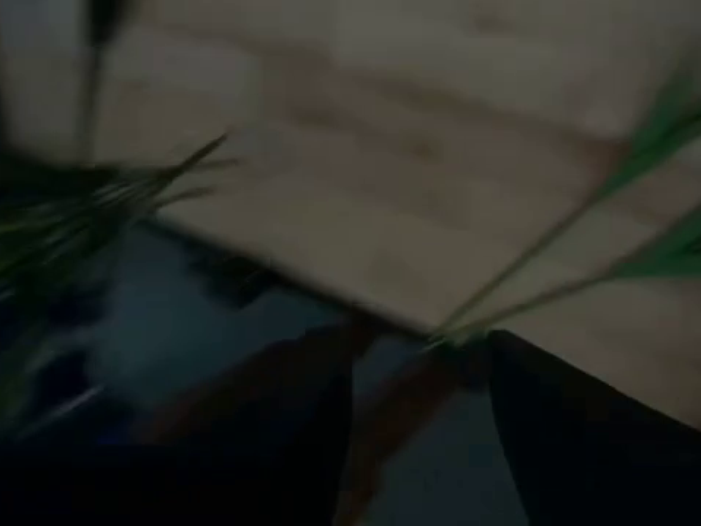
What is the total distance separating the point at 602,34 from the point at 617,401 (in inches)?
11.06

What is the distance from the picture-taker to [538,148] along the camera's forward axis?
317 mm

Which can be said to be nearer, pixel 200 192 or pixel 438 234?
pixel 438 234

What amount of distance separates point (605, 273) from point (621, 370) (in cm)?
8.1

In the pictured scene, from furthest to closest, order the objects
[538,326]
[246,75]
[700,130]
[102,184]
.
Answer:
1. [246,75]
2. [538,326]
3. [102,184]
4. [700,130]

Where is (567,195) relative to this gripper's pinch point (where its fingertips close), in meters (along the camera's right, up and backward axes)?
(0.133, 0.066, -0.211)

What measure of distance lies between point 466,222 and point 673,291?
15.0 centimetres

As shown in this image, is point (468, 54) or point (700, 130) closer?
point (700, 130)

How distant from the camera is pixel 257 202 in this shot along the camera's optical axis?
1.531 feet

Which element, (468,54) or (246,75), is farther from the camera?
(246,75)

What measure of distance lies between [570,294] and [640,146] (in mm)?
115

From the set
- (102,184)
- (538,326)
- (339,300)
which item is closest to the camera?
(102,184)

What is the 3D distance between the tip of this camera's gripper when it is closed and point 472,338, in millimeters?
310

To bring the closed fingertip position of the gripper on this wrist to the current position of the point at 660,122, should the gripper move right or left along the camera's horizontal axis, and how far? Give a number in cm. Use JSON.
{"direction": "right", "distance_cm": 17.0}

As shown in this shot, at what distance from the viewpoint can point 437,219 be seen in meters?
0.376

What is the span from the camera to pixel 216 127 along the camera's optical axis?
0.455 m

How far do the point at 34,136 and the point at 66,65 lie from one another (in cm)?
13.5

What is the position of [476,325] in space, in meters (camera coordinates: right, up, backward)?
(0.107, -0.053, -0.396)

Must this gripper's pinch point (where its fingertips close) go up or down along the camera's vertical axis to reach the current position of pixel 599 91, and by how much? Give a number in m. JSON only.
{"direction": "up", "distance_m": 0.126}

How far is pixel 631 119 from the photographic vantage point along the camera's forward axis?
0.926 feet

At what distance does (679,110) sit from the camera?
0.267m

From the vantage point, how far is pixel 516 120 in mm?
317

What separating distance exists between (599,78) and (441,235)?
156mm

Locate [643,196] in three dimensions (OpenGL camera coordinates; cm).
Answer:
(18.9, 4.3, -29.5)

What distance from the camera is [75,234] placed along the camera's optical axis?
10.38 inches

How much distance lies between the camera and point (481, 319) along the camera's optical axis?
15.42 inches

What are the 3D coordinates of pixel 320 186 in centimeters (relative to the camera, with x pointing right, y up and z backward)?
(-2.6, 6.7, -42.1)
